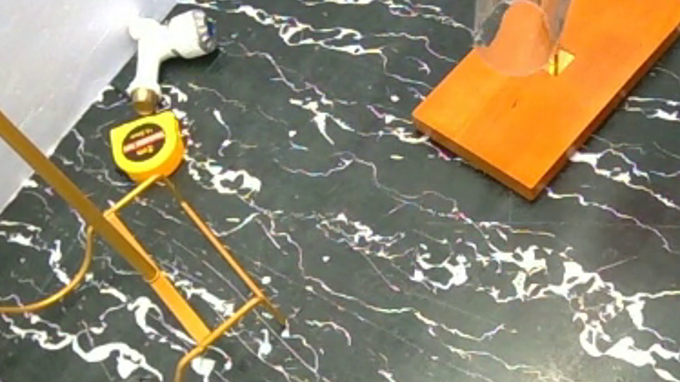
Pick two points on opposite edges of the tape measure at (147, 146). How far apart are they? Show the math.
Physical size ≈ 5.9 cm
Edge pixels: (113, 154), (180, 140)
Apparent size = sqrt((180 - 113)^2 + (154 - 140)^2) = 68 px
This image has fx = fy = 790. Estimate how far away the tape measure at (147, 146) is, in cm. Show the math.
Depth = focal length * physical size / apparent size = 790 * 5.9 / 68 = 68.5 cm
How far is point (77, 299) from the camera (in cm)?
62.9
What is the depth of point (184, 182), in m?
0.659
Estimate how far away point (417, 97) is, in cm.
65.6
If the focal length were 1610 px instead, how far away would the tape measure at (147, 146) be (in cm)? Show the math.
Depth = focal length * physical size / apparent size = 1610 * 5.9 / 68 = 139.7 cm
